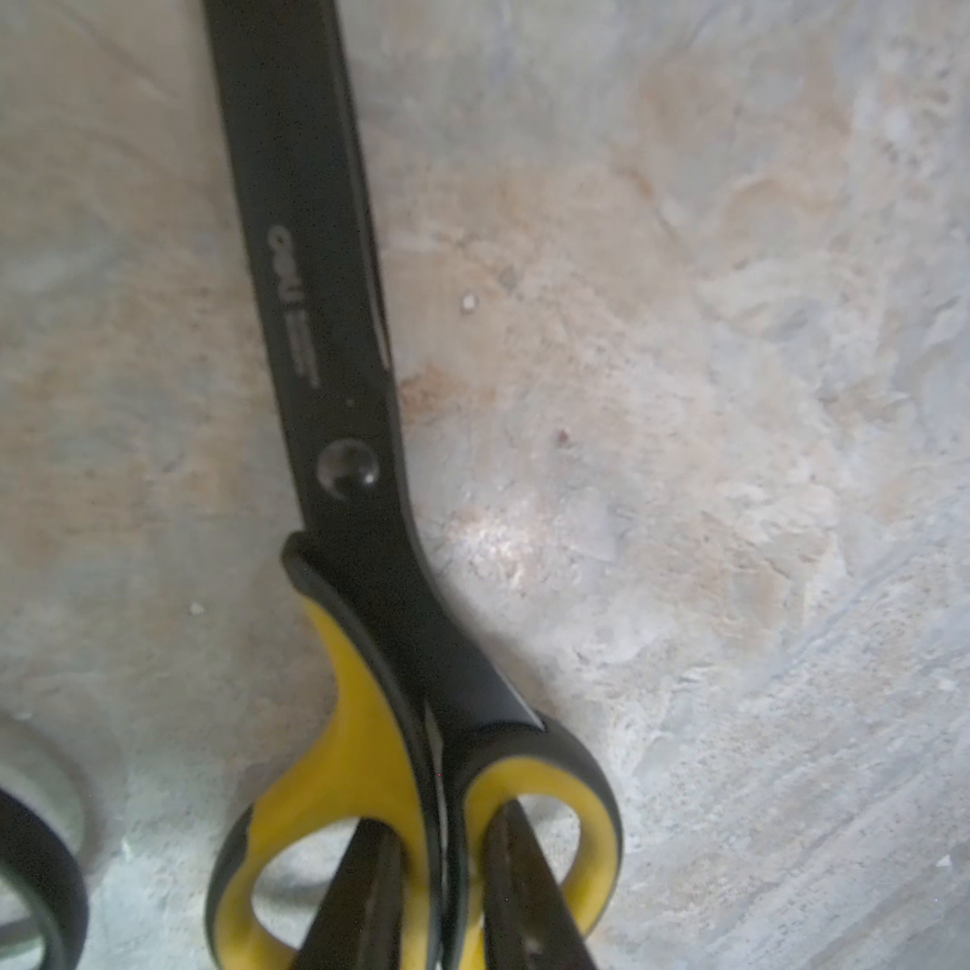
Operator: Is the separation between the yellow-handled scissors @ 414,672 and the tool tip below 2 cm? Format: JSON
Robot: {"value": false}
